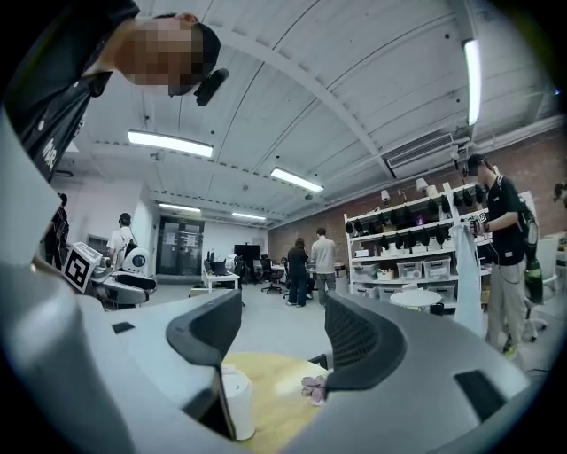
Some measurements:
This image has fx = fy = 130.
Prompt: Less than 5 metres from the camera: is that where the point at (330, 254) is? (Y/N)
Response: Y

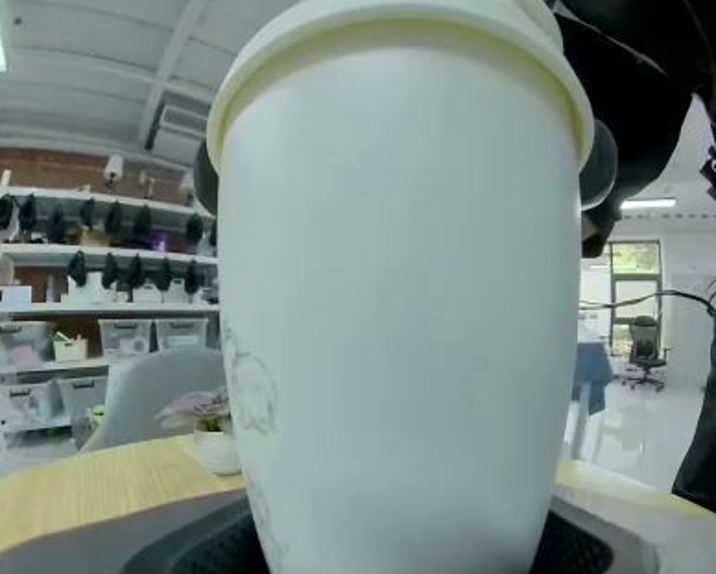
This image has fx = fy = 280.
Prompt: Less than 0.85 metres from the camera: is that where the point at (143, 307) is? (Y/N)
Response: N

